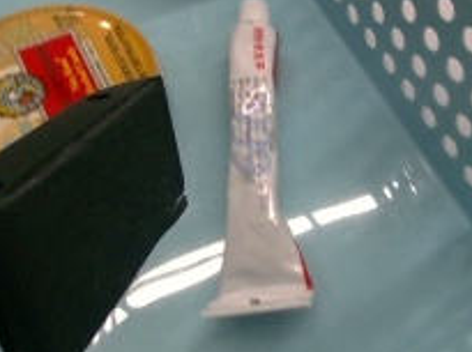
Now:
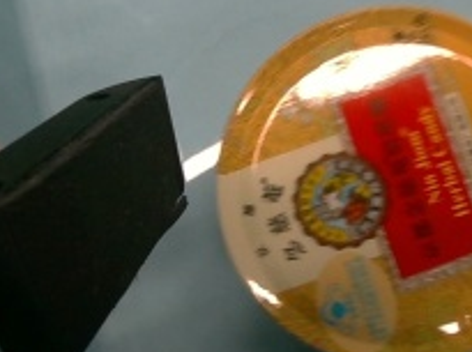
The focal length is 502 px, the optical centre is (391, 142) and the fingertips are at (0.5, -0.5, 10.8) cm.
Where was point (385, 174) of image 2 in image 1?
[45, 80]
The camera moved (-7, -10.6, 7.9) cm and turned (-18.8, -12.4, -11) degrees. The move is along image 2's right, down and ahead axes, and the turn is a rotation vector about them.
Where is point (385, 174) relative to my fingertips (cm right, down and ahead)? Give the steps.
Same point in image 1: (45, 80)
Lens distortion: small
Without the rotation = (45, 80) rotated by (18.8, 12.4, 11) degrees = (190, -140)
Disparity in y = -140 - 174 = -314 px
Pixels from centre = -140 - 142 = -282 px
Depth = (focal length × move down - pixels from centre × move ahead) / disparity = (502 × (-10.6) - (-282) × 7.9) / (-314) = (-5321.2 - (-2227.8)) / (-314) = -3093.4 / (-314) = 9.9 cm
Right of the camera = (x - centre x) × depth / focal length = (385 - 391) × 9.9 / 502 = -0.1 cm
Down from the camera = (y - centre y) × depth / focal length = (174 - 142) × 9.9 / 502 = 0.6 cm
Offset = (right, down, depth) - fingertips = (-0.1, 0.6, 9.9) - (0.5, -0.5, 10.8) = (-0.6, 1.1, -0.9) cm
Between the fingers? yes
